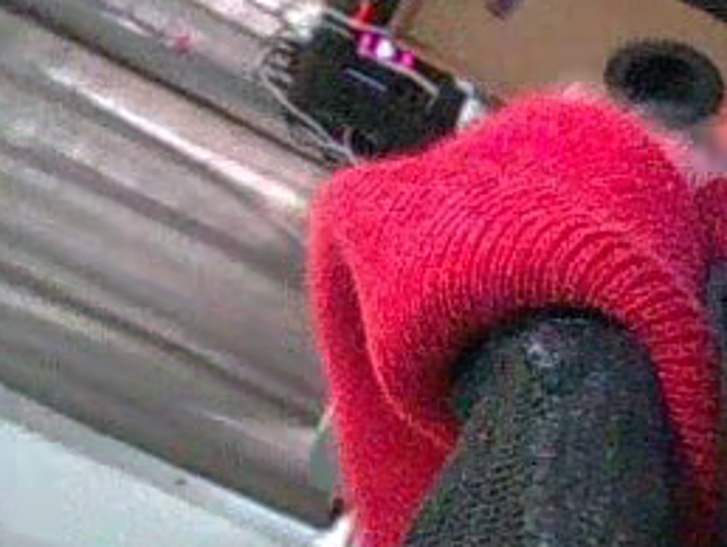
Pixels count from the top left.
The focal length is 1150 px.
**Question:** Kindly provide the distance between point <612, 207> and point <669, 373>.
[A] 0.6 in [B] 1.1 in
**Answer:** A

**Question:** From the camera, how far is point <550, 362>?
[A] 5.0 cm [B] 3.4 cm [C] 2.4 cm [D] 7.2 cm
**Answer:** D

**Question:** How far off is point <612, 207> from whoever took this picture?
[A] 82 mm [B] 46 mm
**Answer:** A

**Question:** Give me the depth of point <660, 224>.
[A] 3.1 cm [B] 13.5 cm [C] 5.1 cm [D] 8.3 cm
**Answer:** D

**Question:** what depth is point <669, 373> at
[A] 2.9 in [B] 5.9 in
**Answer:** A

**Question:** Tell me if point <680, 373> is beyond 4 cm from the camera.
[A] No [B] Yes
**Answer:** B

